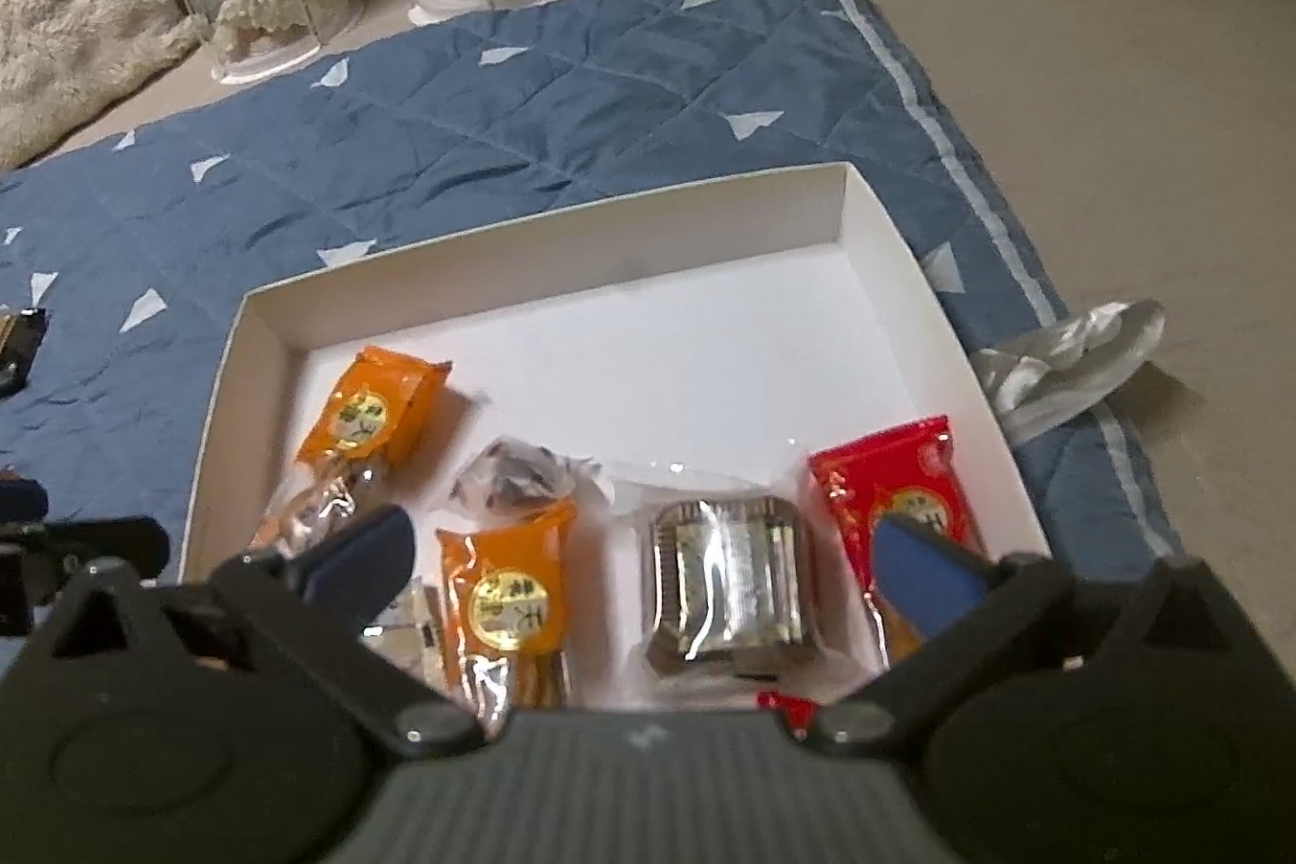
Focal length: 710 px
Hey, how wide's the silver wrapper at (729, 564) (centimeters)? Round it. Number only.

5

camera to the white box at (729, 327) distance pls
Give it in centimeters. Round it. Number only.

34

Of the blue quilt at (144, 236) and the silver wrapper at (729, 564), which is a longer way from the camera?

blue quilt

